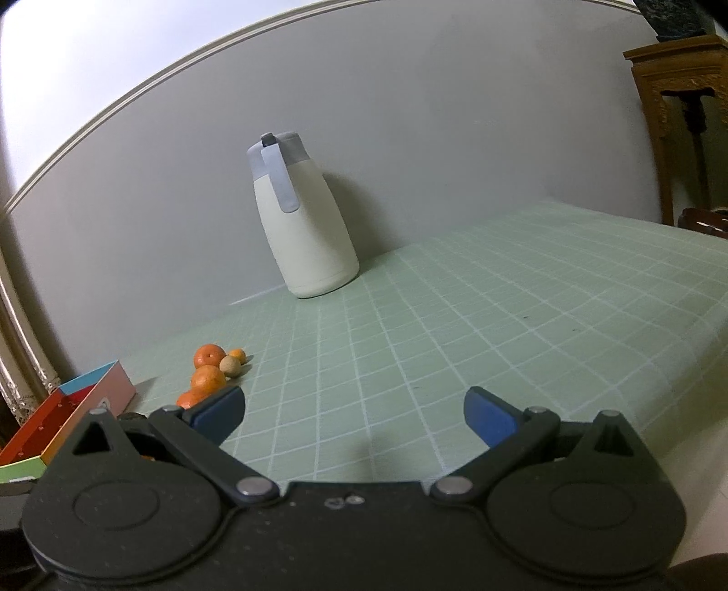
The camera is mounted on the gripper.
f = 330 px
<question>Which one is more distant from the lens: the surface at <497, 257> or the surface at <105, 159>?</question>
<answer>the surface at <105, 159></answer>
<question>Could you check which is nearer to the camera, the surface at <468, 301> or the surface at <324, 269>?</question>
<answer>the surface at <468, 301></answer>
<question>How much distance separates the camera from the surface at <226, 181>? Round it.</question>
<answer>61 cm</answer>
<question>Please tell me the depth of the surface at <436, 122> as seen from the camera. Round it.</question>
<answer>60 cm</answer>
<question>Work out how far the surface at <346, 46> is from the camera's viewpoint. Round it.</question>
<answer>53 cm</answer>
